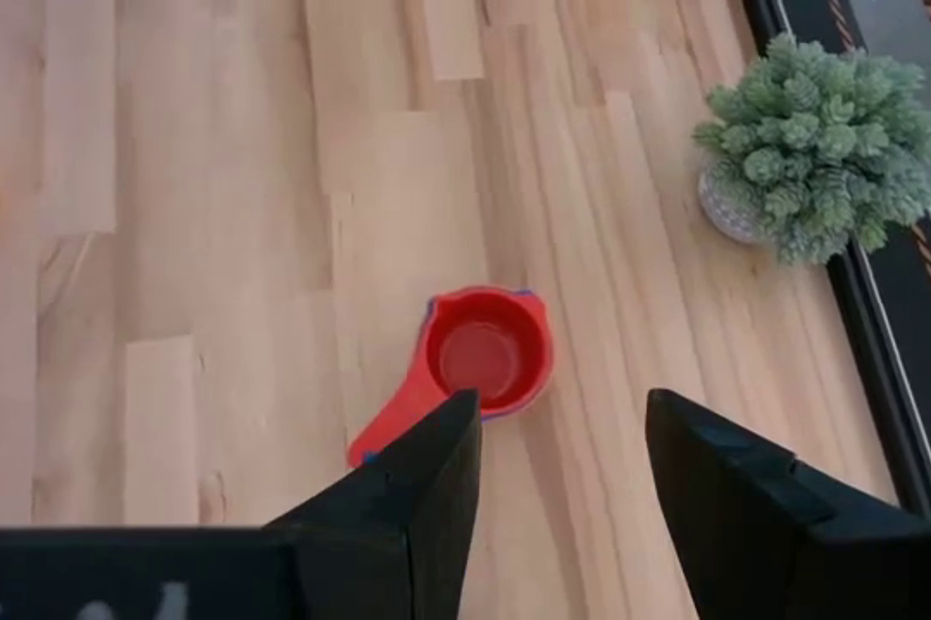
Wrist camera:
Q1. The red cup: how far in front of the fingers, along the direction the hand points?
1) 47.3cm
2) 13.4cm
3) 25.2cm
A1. 3

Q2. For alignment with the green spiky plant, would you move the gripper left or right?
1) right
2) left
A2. 1

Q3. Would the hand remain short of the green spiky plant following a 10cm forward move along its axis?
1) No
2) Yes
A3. 2

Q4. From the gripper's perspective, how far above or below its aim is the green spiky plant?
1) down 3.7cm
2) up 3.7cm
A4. 2

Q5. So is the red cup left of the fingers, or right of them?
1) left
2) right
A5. 1

